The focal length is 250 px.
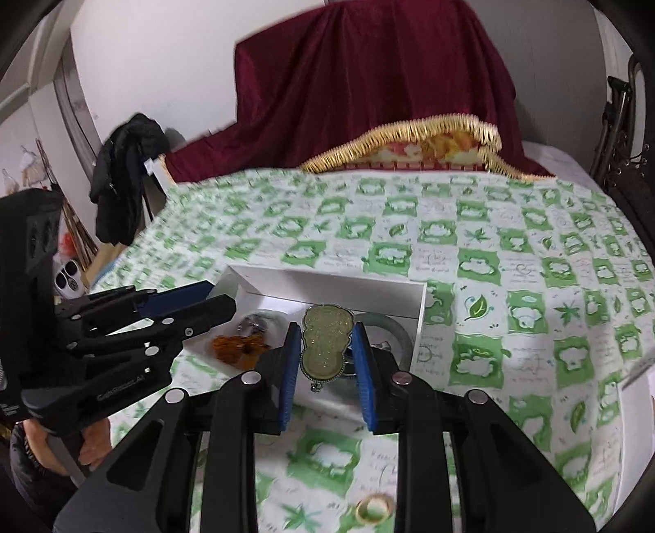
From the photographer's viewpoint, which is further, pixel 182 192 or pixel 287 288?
pixel 182 192

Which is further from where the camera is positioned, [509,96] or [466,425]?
[509,96]

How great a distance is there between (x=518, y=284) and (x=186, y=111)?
1103 millimetres

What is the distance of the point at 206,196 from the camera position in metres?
0.511

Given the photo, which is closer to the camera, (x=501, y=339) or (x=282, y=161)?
(x=501, y=339)

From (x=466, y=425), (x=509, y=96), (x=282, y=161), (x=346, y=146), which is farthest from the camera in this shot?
(x=282, y=161)

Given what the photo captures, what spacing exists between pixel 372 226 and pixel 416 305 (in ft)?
0.439

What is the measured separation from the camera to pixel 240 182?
463 mm

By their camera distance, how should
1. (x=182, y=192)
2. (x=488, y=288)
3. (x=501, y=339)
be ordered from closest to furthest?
(x=501, y=339)
(x=488, y=288)
(x=182, y=192)

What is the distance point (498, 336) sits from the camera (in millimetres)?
159

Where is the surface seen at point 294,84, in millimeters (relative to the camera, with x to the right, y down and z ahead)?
(-49, -288, 316)

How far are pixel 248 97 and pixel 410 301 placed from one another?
416mm

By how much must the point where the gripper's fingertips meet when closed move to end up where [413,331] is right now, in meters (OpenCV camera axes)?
(0.068, 0.013, 0.056)

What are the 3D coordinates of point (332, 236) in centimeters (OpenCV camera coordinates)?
(0.8, -3.8, 29.5)

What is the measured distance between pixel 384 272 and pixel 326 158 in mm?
273

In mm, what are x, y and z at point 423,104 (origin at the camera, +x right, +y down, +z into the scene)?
(138, -232, 282)

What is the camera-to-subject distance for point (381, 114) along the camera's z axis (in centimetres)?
32.3

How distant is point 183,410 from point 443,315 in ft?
0.630

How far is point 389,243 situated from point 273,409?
0.225 m

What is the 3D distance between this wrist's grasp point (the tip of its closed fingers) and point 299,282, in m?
0.092

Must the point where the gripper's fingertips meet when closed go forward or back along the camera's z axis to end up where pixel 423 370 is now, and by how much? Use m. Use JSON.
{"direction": "forward", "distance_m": 0.035}

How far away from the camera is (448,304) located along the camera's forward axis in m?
0.194

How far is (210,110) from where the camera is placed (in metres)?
0.709

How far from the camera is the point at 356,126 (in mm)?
355

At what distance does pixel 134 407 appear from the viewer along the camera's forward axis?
0.179 m

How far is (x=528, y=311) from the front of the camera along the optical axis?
0.162 m

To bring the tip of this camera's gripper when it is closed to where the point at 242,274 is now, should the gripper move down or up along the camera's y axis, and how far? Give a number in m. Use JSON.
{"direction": "up", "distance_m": 0.030}
